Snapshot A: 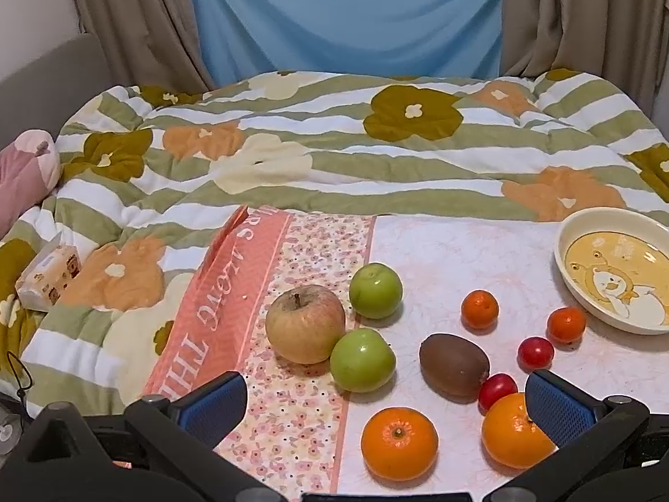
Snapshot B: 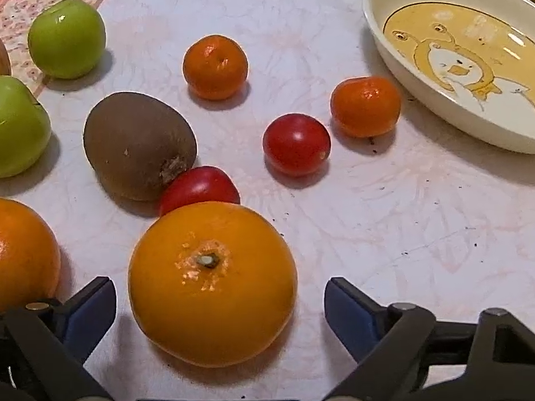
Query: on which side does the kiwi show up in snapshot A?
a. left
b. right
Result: b
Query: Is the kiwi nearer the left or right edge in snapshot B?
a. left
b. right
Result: a
